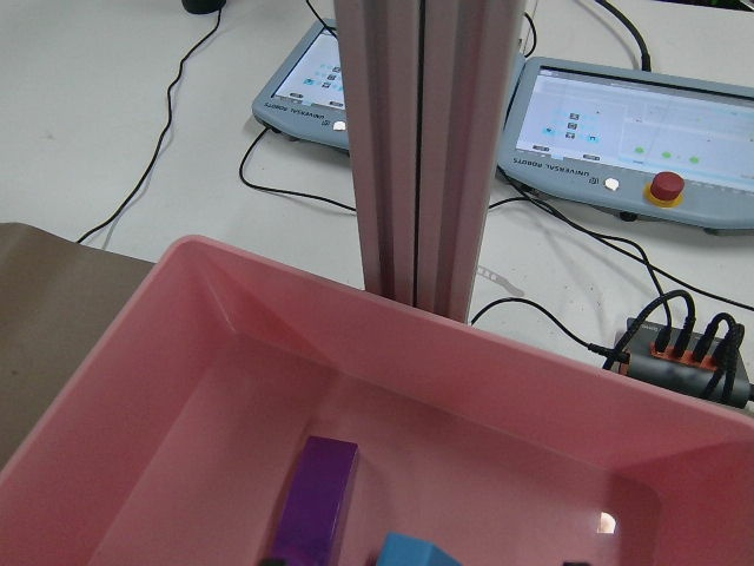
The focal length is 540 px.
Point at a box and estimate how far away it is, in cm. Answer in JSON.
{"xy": [509, 453], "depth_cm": 34.2}
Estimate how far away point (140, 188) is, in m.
0.650
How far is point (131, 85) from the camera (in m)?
0.765
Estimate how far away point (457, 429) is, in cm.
35.2
